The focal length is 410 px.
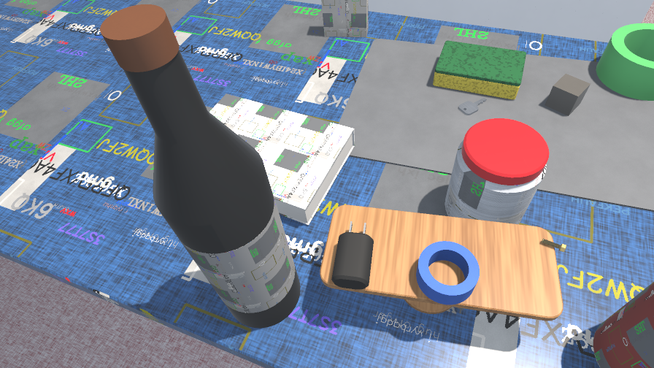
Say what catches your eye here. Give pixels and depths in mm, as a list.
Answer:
- key (470, 106): 561 mm
- bottle (206, 175): 242 mm
- jar (496, 171): 363 mm
- charger (353, 260): 343 mm

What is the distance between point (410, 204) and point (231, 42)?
444 mm

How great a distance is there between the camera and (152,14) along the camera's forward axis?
192 millimetres

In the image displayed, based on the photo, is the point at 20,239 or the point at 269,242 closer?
the point at 269,242

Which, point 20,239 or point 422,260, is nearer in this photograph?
point 422,260

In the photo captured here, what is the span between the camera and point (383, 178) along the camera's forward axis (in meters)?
0.50

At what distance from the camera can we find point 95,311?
1.11m

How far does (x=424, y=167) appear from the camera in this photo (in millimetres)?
506

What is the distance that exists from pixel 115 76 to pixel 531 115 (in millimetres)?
640

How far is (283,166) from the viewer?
0.48 meters

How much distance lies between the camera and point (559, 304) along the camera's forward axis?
0.33 meters

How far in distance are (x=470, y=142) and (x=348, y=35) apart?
38.5cm

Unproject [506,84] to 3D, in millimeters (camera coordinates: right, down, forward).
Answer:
(239, -133, 552)

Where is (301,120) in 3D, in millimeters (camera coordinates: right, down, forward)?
(-32, -82, 530)

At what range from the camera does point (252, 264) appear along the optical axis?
1.014 feet

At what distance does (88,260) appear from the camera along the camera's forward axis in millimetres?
466

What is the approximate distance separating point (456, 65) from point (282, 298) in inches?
15.82

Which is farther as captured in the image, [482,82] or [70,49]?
[70,49]
